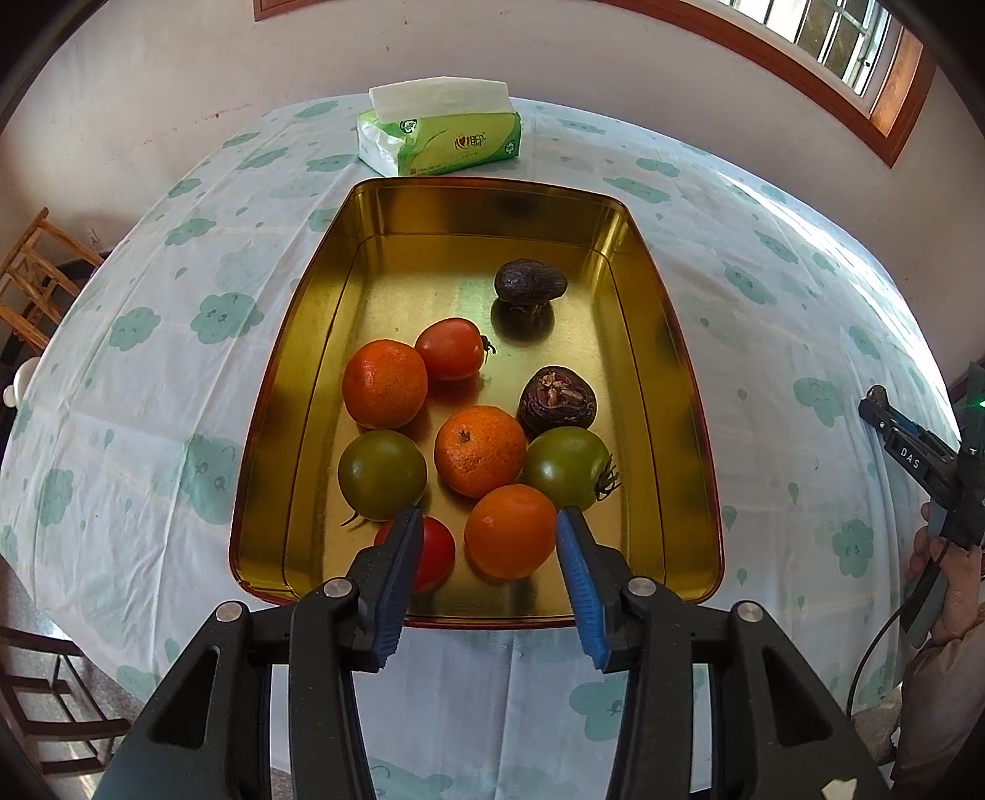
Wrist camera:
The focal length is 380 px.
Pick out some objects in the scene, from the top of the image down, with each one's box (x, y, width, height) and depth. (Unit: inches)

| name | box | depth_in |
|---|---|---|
| green tissue pack | [356, 78, 165, 99] | 9.6 |
| gold metal tray | [230, 177, 493, 451] | 9.0 |
| dried brown mushroom | [494, 259, 74, 55] | 7.7 |
| red tomato | [415, 318, 80, 62] | 6.7 |
| orange fruit | [342, 339, 86, 90] | 6.0 |
| dried brown mushroom | [517, 366, 80, 68] | 6.6 |
| orange fruit | [434, 406, 92, 92] | 5.6 |
| green tomato | [522, 426, 96, 85] | 5.6 |
| green tomato | [338, 430, 89, 91] | 5.3 |
| orange fruit | [464, 484, 93, 96] | 5.0 |
| red tomato | [374, 516, 82, 76] | 5.2 |

